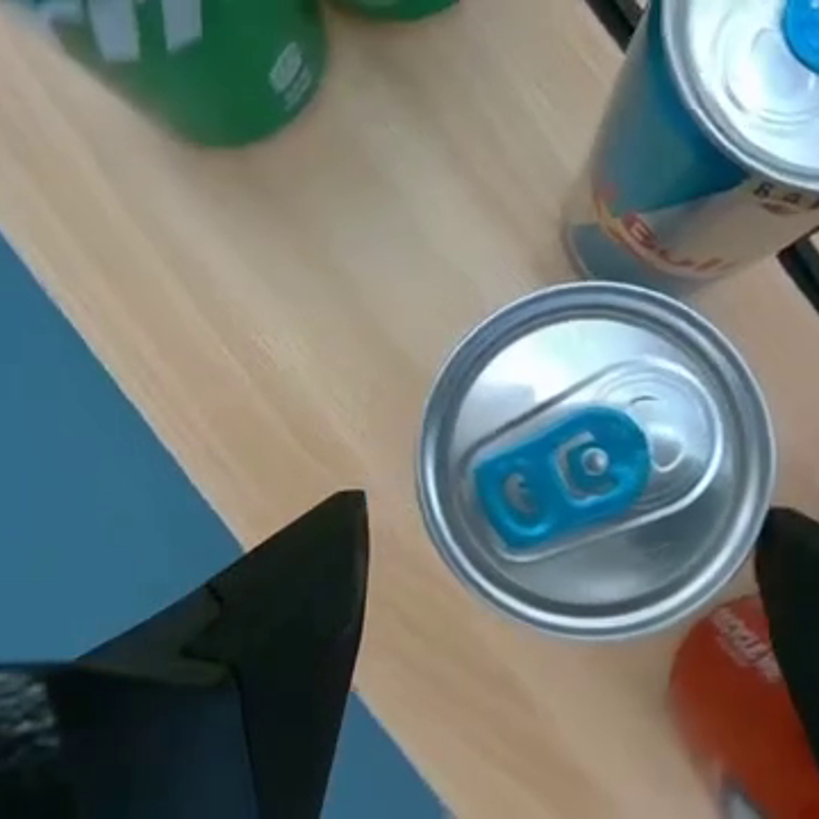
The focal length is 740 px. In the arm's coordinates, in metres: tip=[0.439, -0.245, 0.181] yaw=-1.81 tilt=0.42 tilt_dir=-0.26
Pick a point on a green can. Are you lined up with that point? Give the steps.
Green can: at (210, 60)
Where the gripper would land: (575, 536)
Offset right in the picture ~ -0.081 m
Offset up in the picture ~ 0.105 m
Picture right, in the arm's axes = (cos(yaw), sin(yaw)) = (cos(-1.81), sin(-1.81)) = (-0.237, -0.972)
Picture up, in the arm's axes = (-sin(yaw), cos(yaw)) = (0.972, -0.237)
Move = offset right * picture right + offset up * picture up = -0.081 * (-0.237, -0.972) + 0.105 * (0.972, -0.237) = (0.121, 0.054) m
New position = tip + move = (0.439, -0.245) + (0.121, 0.054) = (0.560, -0.191) m
Length of the move = sqrt(0.121**2 + 0.054**2) = 0.133 m
Lined up (within 0.02 m)? 0.133 >= 0.02, so no
